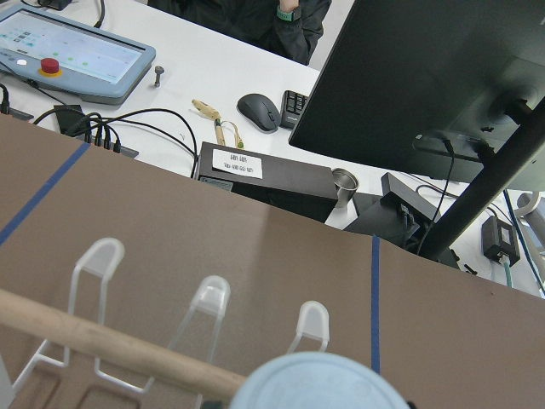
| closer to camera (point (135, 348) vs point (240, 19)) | Point (135, 348). |
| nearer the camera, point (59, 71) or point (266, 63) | Point (59, 71). |
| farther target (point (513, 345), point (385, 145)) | Point (385, 145). |
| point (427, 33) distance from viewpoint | 0.453 meters. |
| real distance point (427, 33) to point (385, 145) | 0.170 meters. |
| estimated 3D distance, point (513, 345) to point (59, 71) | 0.817 meters. |
